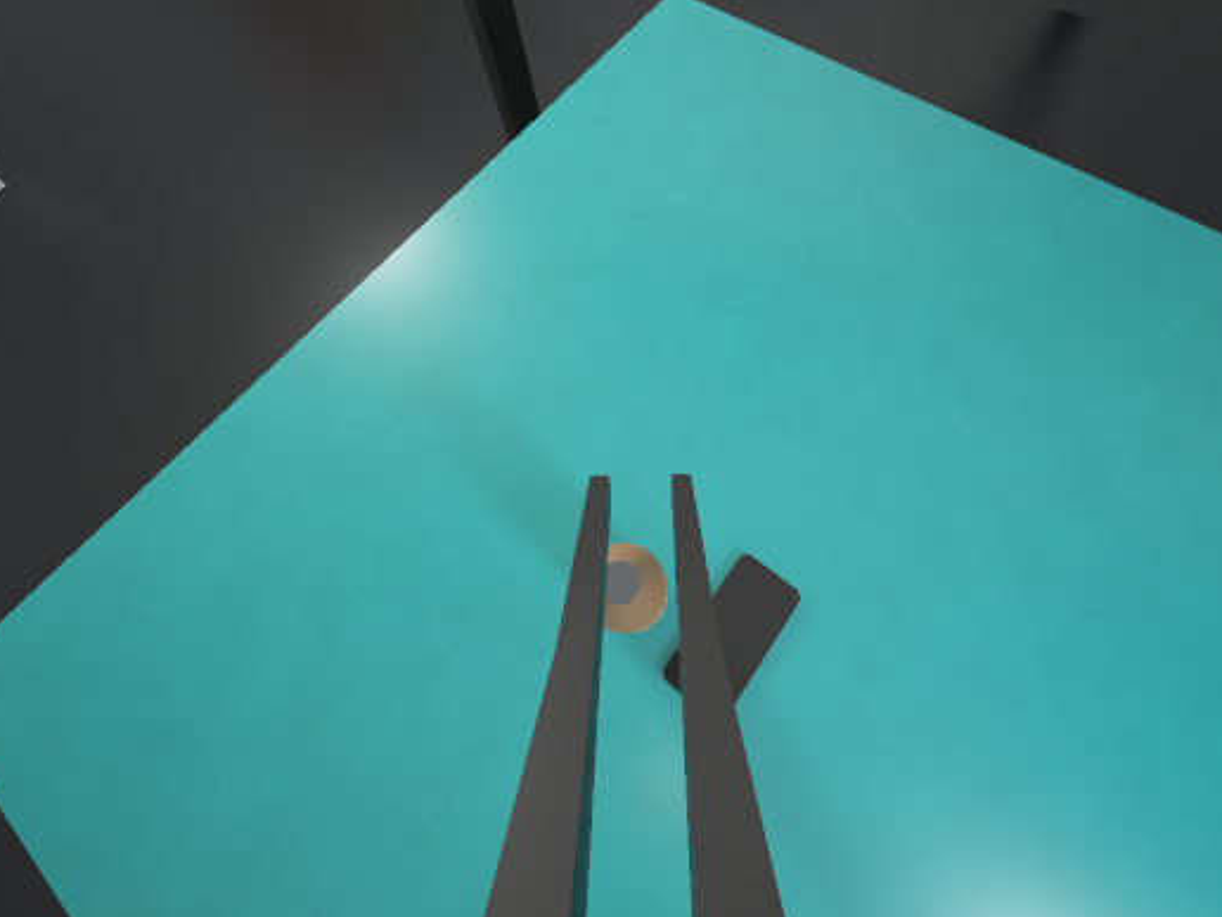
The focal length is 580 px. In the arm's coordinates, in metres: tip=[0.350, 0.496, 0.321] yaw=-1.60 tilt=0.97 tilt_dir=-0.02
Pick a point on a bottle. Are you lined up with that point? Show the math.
Bottle: at (628, 588)
Going straight down, the gripper lands at: (657, 579)
Error right in the picture ≈ -0.020 m
Error up in the picture ≈ -0.010 m
Picture right, in the arm's axes = (cos(yaw), sin(yaw)) = (cos(-1.60), sin(-1.60)) = (-0.029, -1.000)
Picture up, in the arm's axes = (-sin(yaw), cos(yaw)) = (1.000, -0.029)
Move = error right × picture right + error up × picture up = -0.020 × (-0.029, -1.000) + (-0.010) × (1.000, -0.029) = (-0.009, 0.020) m
Target = tip + move = (0.350, 0.496) + (-0.009, 0.020) = (0.341, 0.516) m
Length of the move = √((-0.009)² + 0.020²) = 0.022 m
Lined up (within 0.02 m)? 0.022 ≥ 0.02, so no
